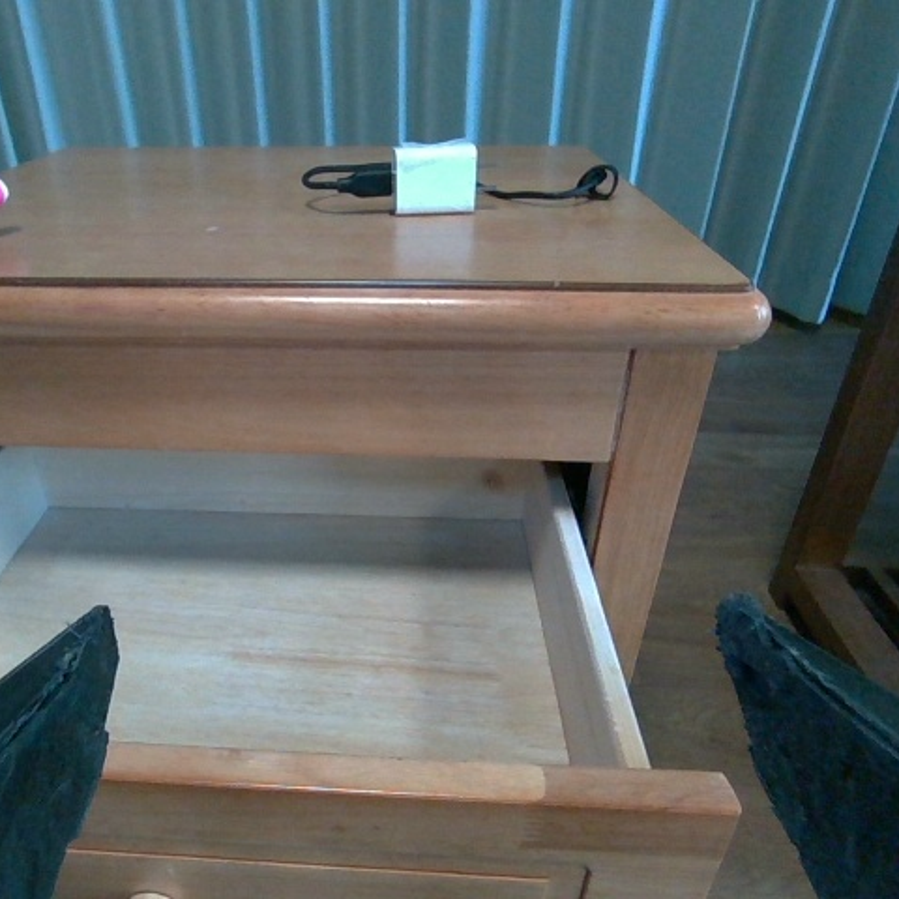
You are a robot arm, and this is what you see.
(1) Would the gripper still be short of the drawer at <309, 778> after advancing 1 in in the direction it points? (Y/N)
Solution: Y
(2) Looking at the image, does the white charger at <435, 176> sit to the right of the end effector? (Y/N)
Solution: Y
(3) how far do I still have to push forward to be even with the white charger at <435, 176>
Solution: Something like 15.2 in.
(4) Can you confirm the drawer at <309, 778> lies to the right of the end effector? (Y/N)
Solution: N
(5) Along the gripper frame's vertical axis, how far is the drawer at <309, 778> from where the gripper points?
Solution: Target offset 5.1 in down.
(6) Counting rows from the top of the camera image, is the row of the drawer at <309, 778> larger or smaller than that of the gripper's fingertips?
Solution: The row number is larger for the drawer at <309, 778>.
